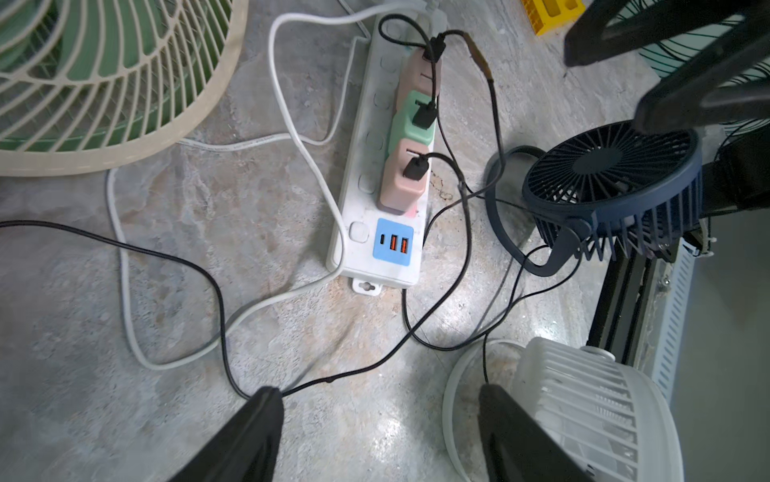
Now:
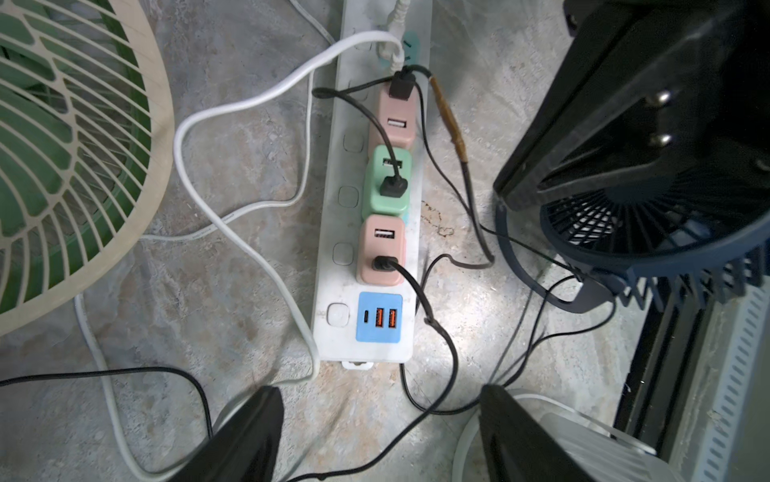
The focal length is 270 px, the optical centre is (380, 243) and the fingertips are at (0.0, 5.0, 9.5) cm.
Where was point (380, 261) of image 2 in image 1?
[416, 160]
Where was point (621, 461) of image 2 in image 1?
[598, 372]
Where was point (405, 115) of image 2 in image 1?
[434, 73]
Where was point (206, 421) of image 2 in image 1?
[219, 320]
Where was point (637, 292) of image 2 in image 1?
[598, 243]
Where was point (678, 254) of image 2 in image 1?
[631, 195]
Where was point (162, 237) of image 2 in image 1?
[202, 143]
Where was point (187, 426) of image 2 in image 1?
[197, 322]
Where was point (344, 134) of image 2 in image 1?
[375, 92]
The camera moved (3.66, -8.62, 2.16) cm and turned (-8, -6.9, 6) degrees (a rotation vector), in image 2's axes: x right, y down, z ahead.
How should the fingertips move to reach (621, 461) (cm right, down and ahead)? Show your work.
Match in image 1: (598, 372)
Lens distortion: small
Without the rotation = (598, 372) rotated by (8, 6.9, -6) degrees = (655, 314)
Shift in y = 314 − 461 = -147 px
Pixels from centre = 314 − 243 = 71 px
Depth = (focal length × move down − pixels from centre × move ahead) ÷ shift = (270 × (-8.62) − 71 × 2.16) ÷ (-147) = (-2327.4 − 153.36) ÷ (-147) = -2480.76 ÷ (-147) = 16.9 cm
Right of the camera ≈ 15.1 cm
Down from the camera ≈ 12.8 cm
Offset = (right, down, depth) − fingertips = (15.1, 12.8, 16.9) − (0.0, 5.0, 9.5) = (15.1, 7.8, 7.4) cm
If I closed now, would that point be between the fingertips? no
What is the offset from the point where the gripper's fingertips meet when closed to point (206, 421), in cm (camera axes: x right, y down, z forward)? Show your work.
Match in image 1: (219, 320)
Lens distortion: small
Without the rotation = (219, 320) rotated by (8, 6.9, -6) degrees = (271, 291)
Shift in y = 291 − 421 = -130 px
Pixels from centre = 291 − 243 = 48 px
Depth = (focal length × move down − pixels from centre × move ahead) ÷ shift = (270 × (-8.62) − 48 × 2.16) ÷ (-130) = (-2327.4 − 103.68) ÷ (-130) = -2431.08 ÷ (-130) = 18.7 cm
Right of the camera ≈ -12.1 cm
Down from the camera ≈ 11.6 cm
Offset = (right, down, depth) − fingertips = (-12.1, 11.6, 18.7) − (0.0, 5.0, 9.5) = (-12.1, 6.6, 9.2) cm
If I closed now, would that point be between the fingertips? no
